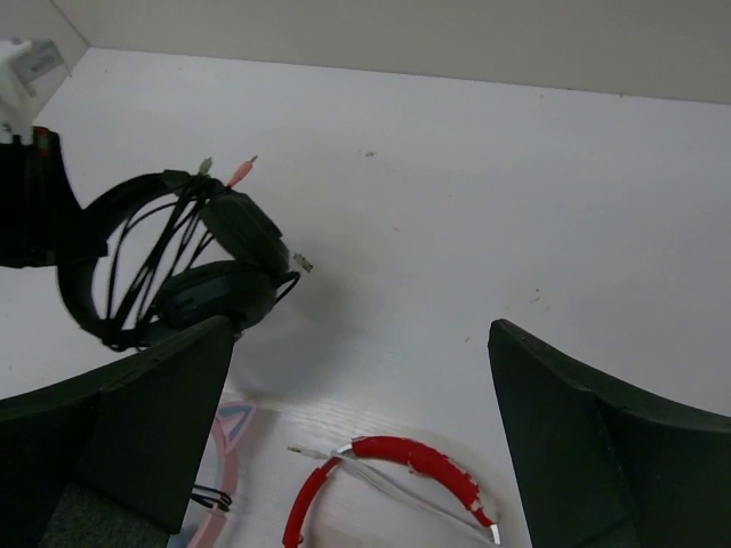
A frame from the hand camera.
Quick one: depth of the black headphones near column 237, row 290? Roughly is fine.

332 mm

I need to line up with the black headphones near column 237, row 290. How far sideways? Roughly is fine.

98 mm left

